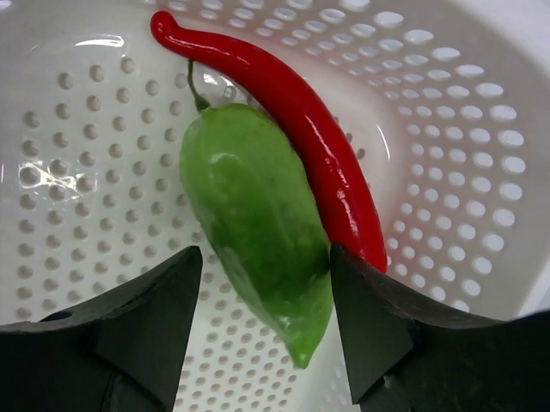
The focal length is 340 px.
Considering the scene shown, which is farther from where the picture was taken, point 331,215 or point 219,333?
point 219,333

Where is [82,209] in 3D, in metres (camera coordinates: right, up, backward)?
(-0.087, -0.001, -0.150)

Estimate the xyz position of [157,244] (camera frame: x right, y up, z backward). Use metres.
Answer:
(-0.058, -0.018, -0.166)

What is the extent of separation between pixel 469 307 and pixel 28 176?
0.654 ft

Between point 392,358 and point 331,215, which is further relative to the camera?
point 331,215

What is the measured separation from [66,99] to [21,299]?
0.318 feet

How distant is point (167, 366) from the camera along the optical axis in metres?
0.10

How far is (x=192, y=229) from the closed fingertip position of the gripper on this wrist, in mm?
42

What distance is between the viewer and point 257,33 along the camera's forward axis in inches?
5.10

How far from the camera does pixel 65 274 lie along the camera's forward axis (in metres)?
0.16

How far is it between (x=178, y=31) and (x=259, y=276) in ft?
0.32

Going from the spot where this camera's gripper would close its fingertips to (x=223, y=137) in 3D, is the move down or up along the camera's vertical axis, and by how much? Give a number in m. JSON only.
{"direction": "up", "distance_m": 0.043}

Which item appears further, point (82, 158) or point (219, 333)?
point (219, 333)

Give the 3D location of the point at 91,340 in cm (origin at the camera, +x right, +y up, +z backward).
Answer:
(-3.4, -2.4, -6.1)

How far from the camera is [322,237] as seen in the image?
14.0 cm

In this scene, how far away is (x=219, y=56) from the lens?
0.13 metres

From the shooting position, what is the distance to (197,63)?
0.14 m

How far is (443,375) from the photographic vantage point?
0.180ft

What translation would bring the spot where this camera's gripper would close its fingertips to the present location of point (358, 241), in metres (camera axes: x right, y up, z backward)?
(0.044, 0.004, -0.010)

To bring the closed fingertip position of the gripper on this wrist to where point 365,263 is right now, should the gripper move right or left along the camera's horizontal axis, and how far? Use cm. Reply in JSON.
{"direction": "right", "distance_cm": 3.6}

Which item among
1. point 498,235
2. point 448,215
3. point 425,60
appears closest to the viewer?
point 425,60

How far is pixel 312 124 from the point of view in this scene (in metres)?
0.14

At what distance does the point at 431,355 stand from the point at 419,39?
0.292 ft

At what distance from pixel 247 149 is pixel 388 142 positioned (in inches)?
3.73

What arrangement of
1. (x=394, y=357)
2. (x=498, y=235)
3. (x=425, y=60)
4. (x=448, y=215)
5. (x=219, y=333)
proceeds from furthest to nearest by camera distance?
(x=219, y=333) → (x=448, y=215) → (x=498, y=235) → (x=425, y=60) → (x=394, y=357)

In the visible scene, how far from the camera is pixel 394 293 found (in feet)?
0.29

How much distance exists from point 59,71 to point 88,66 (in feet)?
0.04
